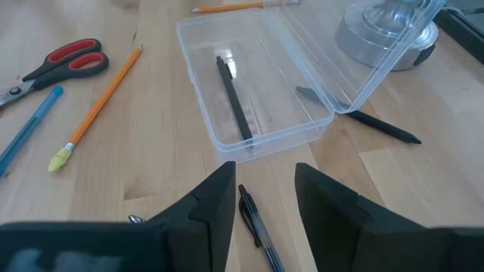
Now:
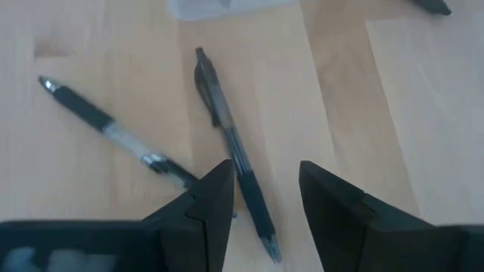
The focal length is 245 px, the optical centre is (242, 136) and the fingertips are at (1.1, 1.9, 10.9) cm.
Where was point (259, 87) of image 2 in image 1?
[288, 211]
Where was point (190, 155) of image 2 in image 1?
[239, 271]
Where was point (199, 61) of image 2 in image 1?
[241, 194]
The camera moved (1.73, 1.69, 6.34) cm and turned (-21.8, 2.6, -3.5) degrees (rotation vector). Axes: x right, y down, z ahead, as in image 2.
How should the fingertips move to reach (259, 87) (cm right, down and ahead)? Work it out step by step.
Match in image 1: (288, 211)
Lens distortion: small
Without the rotation = (288, 211) rotated by (21.8, -2.6, 3.5) degrees = (273, 118)
Disparity in y = 118 − 87 = 31 px
Pixels from centre = 118 − 136 = -18 px
Depth = (focal length × move down − pixels from centre × move ahead) / disparity = (245 × 1.69 − (-18) × 6.34) / 31 = (414.05 − (-114.12)) / 31 = 528.17 / 31 = 17.0 cm
Right of the camera = (x − centre x) × depth / focal length = (259 − 242) × 17.0 / 245 = 1.2 cm
Down from the camera = (y − centre y) × depth / focal length = (87 − 136) × 17.0 / 245 = -3.4 cm
Offset = (right, down, depth) − fingertips = (1.2, -3.4, 17.0) − (1.1, 1.9, 10.9) = (0.1, -5.3, 6.1) cm
Would closing now pinch that exact spot? no
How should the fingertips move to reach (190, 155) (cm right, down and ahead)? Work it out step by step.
Match in image 1: (239, 271)
Lens distortion: small
Without the rotation = (239, 271) rotated by (21.8, -2.6, 3.5) degrees = (224, 166)
Disparity in x = 224 − 190 = 34 px
Pixels from centre = 224 − 242 = -18 px
Depth = (focal length × move right − pixels from centre × move ahead) / disparity = (245 × 1.73 − (-18) × 6.34) / 34 = (423.85 − (-114.12)) / 34 = 537.97 / 34 = 15.8 cm
Right of the camera = (x − centre x) × depth / focal length = (190 − 242) × 15.8 / 245 = -3.4 cm
Down from the camera = (y − centre y) × depth / focal length = (155 − 136) × 15.8 / 245 = 1.2 cm
Offset = (right, down, depth) − fingertips = (-3.4, 1.2, 15.8) − (1.1, 1.9, 10.9) = (-4.5, -0.7, 4.9) cm
Would closing now pinch that exact spot? no
